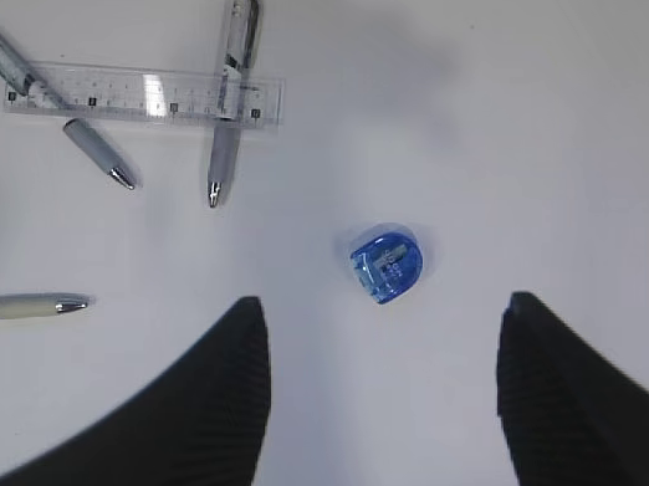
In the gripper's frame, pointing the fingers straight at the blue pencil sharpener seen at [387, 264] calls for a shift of 8 millimeters right and 120 millimeters down.
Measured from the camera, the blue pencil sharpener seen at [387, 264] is 362 millimeters away.
